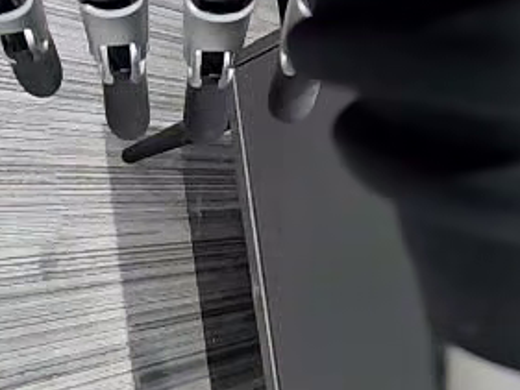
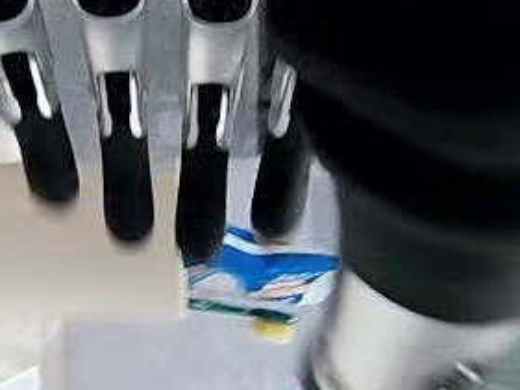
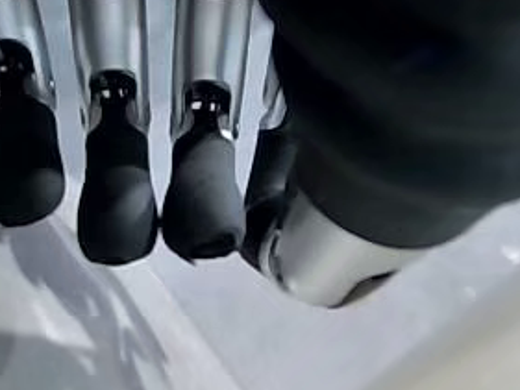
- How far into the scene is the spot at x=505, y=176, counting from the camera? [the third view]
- Depth: 76 mm.
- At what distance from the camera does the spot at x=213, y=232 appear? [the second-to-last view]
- Roughly 159 mm from the viewpoint.
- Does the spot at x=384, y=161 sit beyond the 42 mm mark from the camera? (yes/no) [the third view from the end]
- Yes
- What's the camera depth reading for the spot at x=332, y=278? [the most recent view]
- I'd estimate 110 mm.
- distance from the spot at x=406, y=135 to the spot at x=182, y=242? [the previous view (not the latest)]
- About 99 mm, straight-line.
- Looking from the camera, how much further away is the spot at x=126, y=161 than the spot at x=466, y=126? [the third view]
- About 62 mm further away.
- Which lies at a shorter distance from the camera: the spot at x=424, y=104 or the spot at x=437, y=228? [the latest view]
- The spot at x=424, y=104 is closer to the camera.
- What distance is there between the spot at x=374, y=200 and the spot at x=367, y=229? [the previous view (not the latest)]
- approx 16 mm
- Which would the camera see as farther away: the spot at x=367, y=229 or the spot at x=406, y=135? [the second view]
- I'd go with the spot at x=367, y=229.
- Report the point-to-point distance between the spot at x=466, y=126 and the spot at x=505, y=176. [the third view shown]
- approx 10 mm
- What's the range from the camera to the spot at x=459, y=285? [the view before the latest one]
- The camera is 118 mm from the spot at x=459, y=285.
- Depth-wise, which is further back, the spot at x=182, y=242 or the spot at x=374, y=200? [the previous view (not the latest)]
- The spot at x=182, y=242 is the more distant one.
